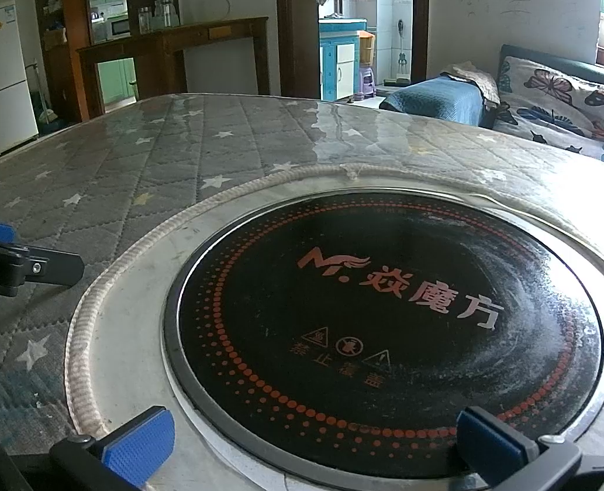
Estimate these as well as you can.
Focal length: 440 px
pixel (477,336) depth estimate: 18.9cm
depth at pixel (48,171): 44.7cm
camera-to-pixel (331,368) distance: 17.8cm
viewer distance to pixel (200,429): 15.4cm
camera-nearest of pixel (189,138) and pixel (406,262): pixel (406,262)
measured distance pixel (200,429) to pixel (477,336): 13.0cm
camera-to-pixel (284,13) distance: 223.0cm
